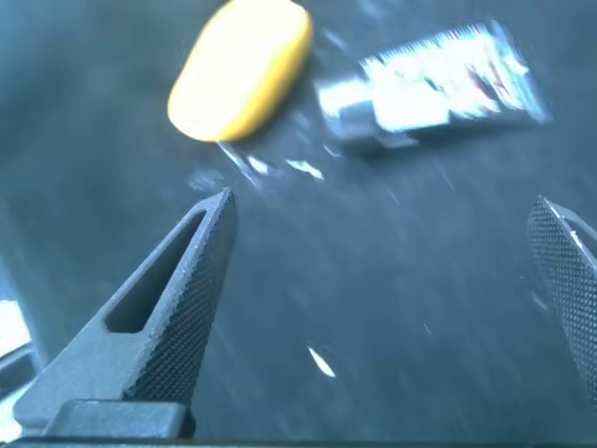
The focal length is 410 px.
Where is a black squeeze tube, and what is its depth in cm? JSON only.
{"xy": [358, 136], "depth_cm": 24.7}
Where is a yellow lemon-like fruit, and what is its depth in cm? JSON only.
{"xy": [248, 54], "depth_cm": 27.5}
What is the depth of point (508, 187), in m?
0.247
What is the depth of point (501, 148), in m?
0.253
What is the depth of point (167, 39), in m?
0.358
